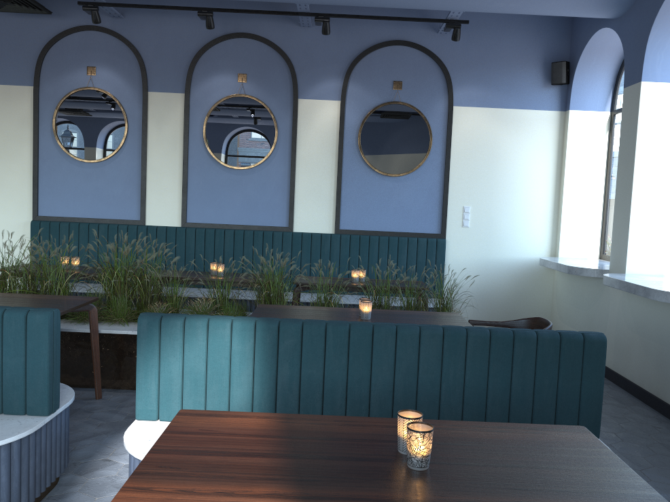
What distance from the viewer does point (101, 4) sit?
6298 millimetres

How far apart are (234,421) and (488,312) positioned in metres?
5.49

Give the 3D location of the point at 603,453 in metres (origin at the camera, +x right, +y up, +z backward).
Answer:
(0.85, -0.64, -1.91)

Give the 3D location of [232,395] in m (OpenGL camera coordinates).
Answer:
(-0.48, -0.67, -2.83)

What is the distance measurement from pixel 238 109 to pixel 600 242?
4.45m

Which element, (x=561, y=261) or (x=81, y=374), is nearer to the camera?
(x=81, y=374)

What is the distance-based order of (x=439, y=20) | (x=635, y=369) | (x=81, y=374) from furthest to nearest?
(x=439, y=20)
(x=635, y=369)
(x=81, y=374)

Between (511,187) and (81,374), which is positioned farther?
(511,187)

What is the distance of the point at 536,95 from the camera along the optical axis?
6.90m

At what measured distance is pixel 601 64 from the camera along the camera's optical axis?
662cm

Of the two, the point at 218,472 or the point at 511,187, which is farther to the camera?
the point at 511,187

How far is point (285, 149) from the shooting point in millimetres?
6956

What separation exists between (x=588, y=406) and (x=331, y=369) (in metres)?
1.22

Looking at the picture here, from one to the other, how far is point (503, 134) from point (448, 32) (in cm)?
131

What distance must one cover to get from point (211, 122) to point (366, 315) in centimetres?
388

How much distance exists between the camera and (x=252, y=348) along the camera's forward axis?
2811 millimetres

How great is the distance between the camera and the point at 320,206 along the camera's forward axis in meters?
7.01

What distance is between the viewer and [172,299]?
4.92m

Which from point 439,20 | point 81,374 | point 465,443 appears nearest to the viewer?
point 465,443

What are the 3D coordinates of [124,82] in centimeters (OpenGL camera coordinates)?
(-240, 193, -689)

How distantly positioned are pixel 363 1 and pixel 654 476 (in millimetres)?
4470

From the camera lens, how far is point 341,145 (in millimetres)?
6924

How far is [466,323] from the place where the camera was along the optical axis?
13.0 ft
